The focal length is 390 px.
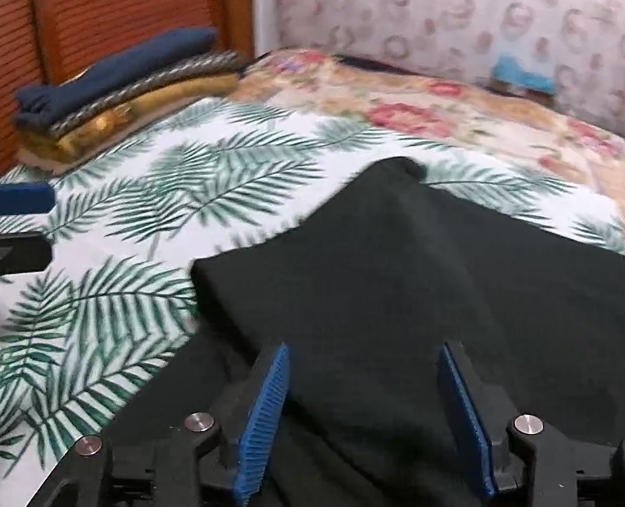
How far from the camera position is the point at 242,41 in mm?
2100

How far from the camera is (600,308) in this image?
0.617 feet

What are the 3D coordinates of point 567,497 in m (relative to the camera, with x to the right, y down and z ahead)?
(0.043, 0.044, 0.047)

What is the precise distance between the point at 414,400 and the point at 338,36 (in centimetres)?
224.1

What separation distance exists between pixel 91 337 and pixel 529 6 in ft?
6.878

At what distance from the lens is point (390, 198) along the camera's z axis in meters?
0.252

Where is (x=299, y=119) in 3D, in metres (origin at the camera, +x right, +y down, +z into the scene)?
(-0.017, -0.151, 0.424)

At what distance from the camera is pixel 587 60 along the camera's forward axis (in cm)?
138.1

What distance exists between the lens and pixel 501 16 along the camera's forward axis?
4.935 ft

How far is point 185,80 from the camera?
459mm

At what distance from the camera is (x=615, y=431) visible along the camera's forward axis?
5.25 inches

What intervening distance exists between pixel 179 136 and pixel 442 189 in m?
0.292

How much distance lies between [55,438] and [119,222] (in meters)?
0.189

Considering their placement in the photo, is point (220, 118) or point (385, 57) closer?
point (220, 118)

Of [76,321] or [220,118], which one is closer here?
[76,321]

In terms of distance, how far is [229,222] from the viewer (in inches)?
11.61

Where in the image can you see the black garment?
(436, 284)

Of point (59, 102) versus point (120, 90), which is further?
point (120, 90)
